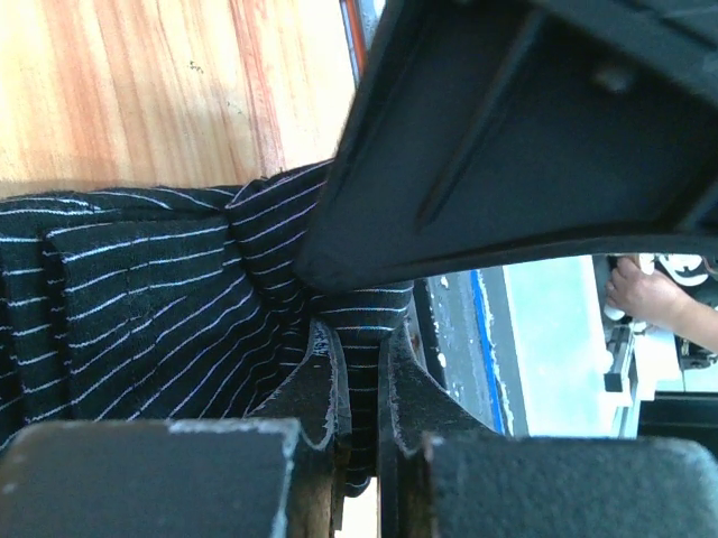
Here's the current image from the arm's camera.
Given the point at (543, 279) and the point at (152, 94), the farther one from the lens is the point at (543, 279).
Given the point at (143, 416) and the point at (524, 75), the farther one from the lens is the point at (143, 416).
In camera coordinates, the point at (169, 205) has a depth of 123 mm.
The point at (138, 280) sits 112 mm from the camera.
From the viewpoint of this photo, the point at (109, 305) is 105 mm away.
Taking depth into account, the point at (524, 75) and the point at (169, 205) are 88 mm apart.
